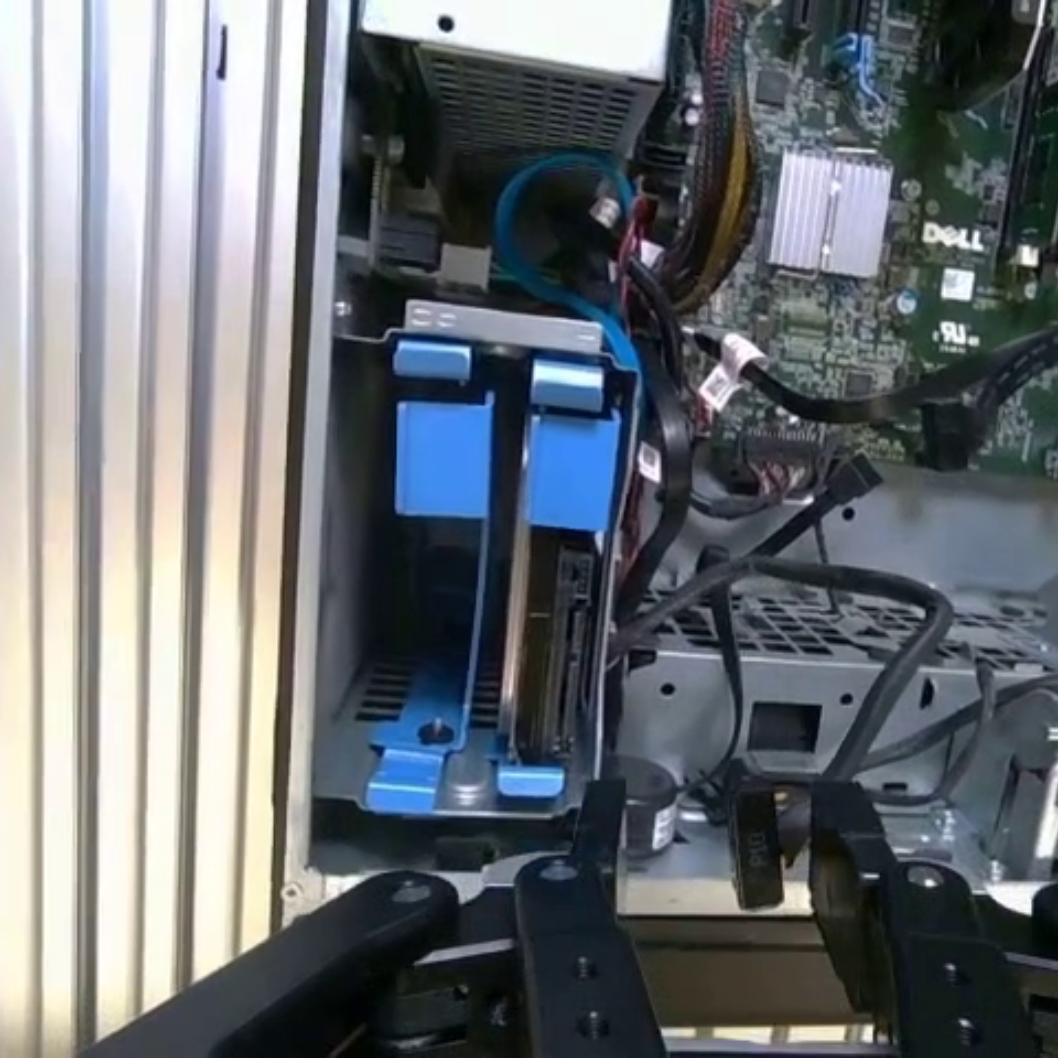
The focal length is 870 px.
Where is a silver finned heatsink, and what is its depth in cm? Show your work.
Pixel: (832, 197)
Opposite edges: (823, 272), (837, 154)
Span in pixels = sqrt((837 - 823)^2 + (272 - 154)^2) = 119 px
Physical span ≈ 4.4 cm
Distance = focal length * physical span / span in pixels = 870 * 4.4 / 119 = 32.2 cm
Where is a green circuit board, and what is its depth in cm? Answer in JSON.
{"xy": [836, 336], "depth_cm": 34.6}
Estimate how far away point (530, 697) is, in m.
0.218
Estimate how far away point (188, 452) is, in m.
0.335
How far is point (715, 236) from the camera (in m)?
0.264
